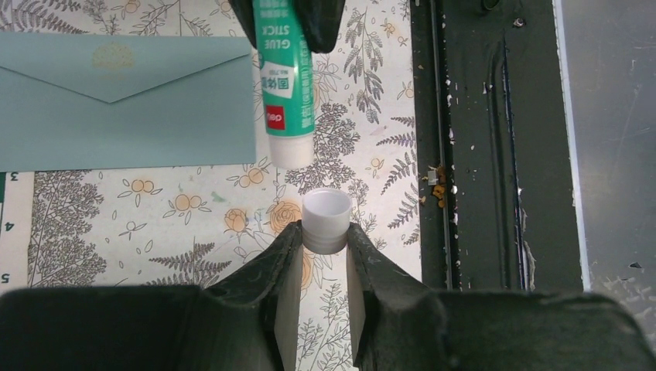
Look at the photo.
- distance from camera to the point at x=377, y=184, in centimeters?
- Around 28.6 centimeters.
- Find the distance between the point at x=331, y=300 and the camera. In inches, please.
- 10.6 inches or so.
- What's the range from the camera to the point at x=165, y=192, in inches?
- 10.3 inches.
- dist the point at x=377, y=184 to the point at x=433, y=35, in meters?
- Straight line: 0.156 meters.
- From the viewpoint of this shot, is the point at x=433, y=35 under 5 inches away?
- no
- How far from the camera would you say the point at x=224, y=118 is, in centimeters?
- It's roughly 27.3 centimeters from the lens.
